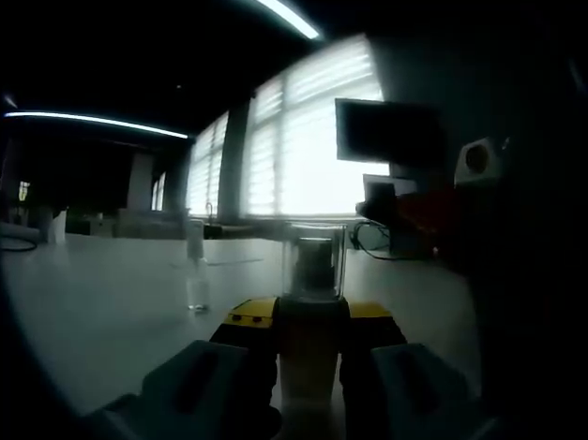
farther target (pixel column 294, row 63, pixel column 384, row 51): pixel column 294, row 63
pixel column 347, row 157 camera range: 36.3 inches
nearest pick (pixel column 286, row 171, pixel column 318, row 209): pixel column 318, row 209
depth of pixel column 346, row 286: 14.7 inches
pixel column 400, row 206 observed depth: 3.4 inches
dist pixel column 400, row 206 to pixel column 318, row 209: 61.0 inches
